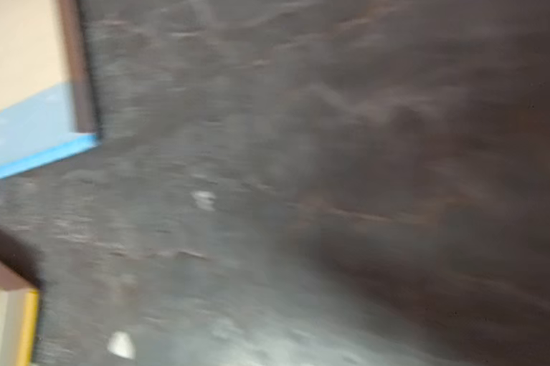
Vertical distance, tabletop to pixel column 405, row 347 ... 0.0 centimetres
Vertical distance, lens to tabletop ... 12.1 centimetres
